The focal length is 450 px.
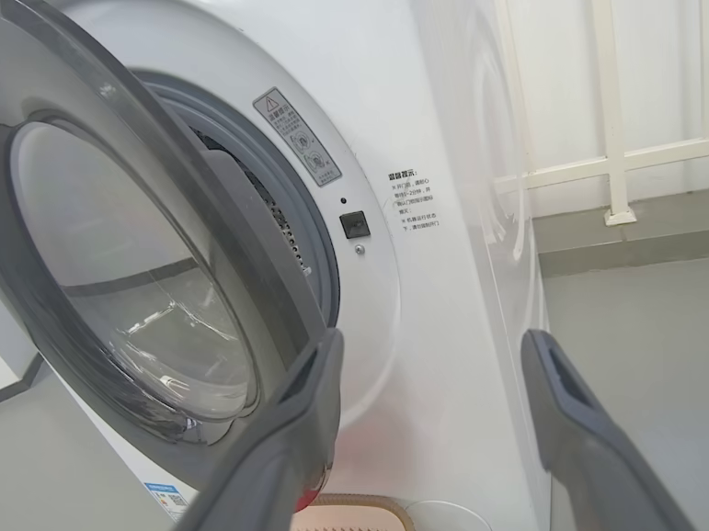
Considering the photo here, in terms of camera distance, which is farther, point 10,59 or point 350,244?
point 350,244

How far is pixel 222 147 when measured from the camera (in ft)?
1.24

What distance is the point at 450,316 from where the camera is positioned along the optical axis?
0.34 m

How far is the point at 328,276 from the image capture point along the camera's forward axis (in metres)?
0.39

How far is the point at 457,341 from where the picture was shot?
0.35m

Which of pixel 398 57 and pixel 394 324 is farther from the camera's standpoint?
pixel 394 324

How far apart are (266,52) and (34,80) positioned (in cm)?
13.1

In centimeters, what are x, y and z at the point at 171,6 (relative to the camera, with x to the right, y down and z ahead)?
(-12.6, -18.0, 32.8)

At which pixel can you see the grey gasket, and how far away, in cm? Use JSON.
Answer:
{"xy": [308, 215], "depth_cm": 37.3}

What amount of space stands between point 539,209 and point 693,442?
0.62 meters

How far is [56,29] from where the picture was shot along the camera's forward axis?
227 millimetres

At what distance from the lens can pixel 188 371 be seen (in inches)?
19.71

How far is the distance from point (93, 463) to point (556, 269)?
107.2 centimetres

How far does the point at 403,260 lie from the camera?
0.34 meters

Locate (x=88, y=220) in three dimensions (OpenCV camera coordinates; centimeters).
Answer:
(-24.3, -4.1, 44.7)

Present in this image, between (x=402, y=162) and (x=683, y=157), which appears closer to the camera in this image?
(x=402, y=162)

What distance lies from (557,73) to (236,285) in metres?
0.88

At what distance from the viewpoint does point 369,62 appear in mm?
284
